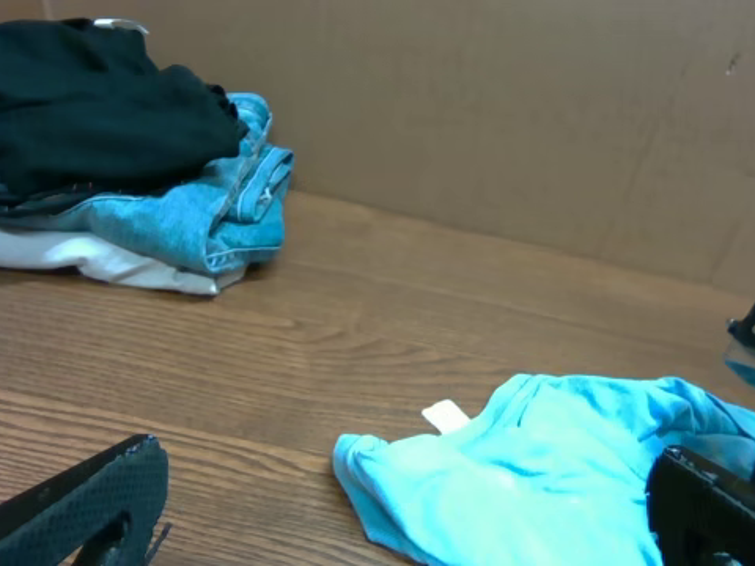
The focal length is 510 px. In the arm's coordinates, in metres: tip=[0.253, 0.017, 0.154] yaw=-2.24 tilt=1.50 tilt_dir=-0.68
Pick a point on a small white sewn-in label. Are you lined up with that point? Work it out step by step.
Small white sewn-in label: at (447, 417)
Where the gripper would land if lowered vertically: below the image
Gap right in the image ≈ 0.060 m
Gap up in the image ≈ 0.187 m
Image right, in the arm's axes = (cos(yaw), sin(yaw)) = (cos(-2.24), sin(-2.24)) = (-0.620, -0.784)
Image up, in the arm's axes = (-sin(yaw), cos(yaw)) = (0.784, -0.620)
Move = gap right × image right + gap up × image up = 0.060 × (-0.620, -0.784) + 0.187 × (0.784, -0.620) = (0.109, -0.163) m
Target = tip + move = (0.253, 0.017) + (0.109, -0.163) = (0.362, -0.146) m
Distance to move = √(0.109² + (-0.163)²) = 0.196 m
Lined up (within 0.02 m)? 0.196 ≥ 0.02, so no
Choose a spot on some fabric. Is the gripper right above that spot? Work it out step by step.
Fabric: at (87, 124)
Where the gripper would land if lowered vertically: below the image
Gap right in the image ≈ -0.218 m
Gap up in the image ≈ 0.288 m
Image right, in the arm's axes = (cos(yaw), sin(yaw)) = (cos(-2.24), sin(-2.24)) = (-0.620, -0.784)
Image up, in the arm's axes = (-sin(yaw), cos(yaw)) = (0.784, -0.620)
Move = gap right × image right + gap up × image up = -0.218 × (-0.620, -0.784) + 0.288 × (0.784, -0.620) = (0.361, -0.008) m
Target = tip + move = (0.253, 0.017) + (0.361, -0.008) = (0.614, 0.009) m
Distance to move = √(0.361² + (-0.008)²) = 0.361 m
Lined up (within 0.02 m)? 0.361 ≥ 0.02, so no
